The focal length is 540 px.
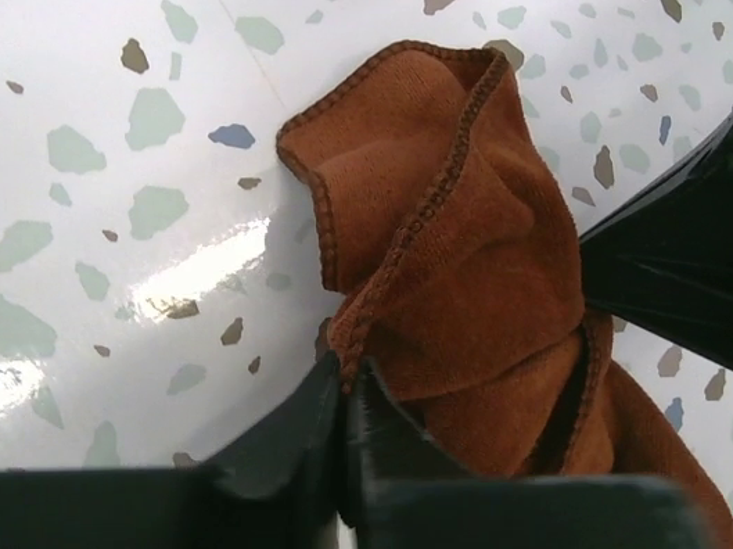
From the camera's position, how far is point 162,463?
7.05 inches

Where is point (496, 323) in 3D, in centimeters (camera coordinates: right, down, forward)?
(4.0, 1.5, 16.4)

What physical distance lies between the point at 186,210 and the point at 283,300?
46 mm

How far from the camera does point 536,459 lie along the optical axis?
17.6 cm

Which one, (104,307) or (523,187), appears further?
(104,307)

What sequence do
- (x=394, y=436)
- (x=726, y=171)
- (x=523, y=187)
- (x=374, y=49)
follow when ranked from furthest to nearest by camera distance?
1. (x=374, y=49)
2. (x=523, y=187)
3. (x=726, y=171)
4. (x=394, y=436)

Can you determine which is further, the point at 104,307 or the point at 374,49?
the point at 374,49

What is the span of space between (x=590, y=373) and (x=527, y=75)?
5.43 inches

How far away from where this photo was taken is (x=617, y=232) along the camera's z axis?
0.171 metres

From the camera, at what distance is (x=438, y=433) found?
0.171 metres

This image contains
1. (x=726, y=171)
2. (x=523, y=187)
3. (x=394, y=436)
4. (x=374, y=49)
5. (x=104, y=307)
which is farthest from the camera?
(x=374, y=49)

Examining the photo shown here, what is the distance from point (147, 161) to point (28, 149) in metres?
0.036

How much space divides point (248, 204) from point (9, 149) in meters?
0.078

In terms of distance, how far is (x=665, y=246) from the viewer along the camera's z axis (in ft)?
0.529

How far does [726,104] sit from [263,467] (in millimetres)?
314

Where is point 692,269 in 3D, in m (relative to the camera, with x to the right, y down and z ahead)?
(0.097, -0.001, 0.158)

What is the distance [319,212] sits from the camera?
152 mm

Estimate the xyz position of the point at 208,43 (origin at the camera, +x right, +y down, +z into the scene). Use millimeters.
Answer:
(-58, -85, 199)

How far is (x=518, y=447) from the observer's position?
0.555 feet

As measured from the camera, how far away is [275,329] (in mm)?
195

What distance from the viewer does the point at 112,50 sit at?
189 millimetres

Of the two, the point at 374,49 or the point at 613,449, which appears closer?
the point at 613,449

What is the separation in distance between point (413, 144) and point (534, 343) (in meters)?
0.074
